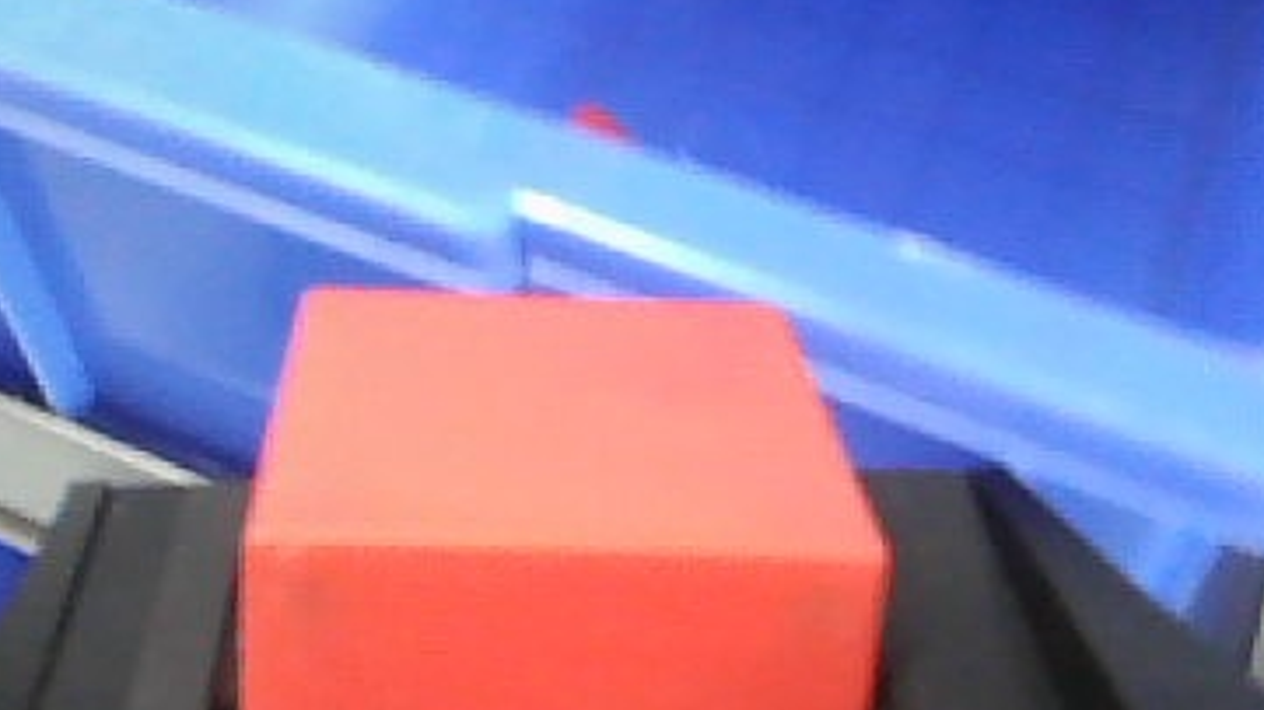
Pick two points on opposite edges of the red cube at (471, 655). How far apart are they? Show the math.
Real span: about 3.3 cm
Edge pixels: (243, 655), (877, 655)
Apparent span = 877 - 243 = 634 px
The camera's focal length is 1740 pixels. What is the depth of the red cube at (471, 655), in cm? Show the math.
Distance from the camera = focal length * real span / apparent span = 1740 * 3.3 / 634 = 9.1 cm
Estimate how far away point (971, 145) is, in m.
0.46
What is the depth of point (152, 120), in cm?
25.7
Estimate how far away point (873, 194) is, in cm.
44.8
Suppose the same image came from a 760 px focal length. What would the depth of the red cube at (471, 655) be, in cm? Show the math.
Distance from the camera = focal length * real span / apparent span = 760 * 3.3 / 634 = 4.0 cm
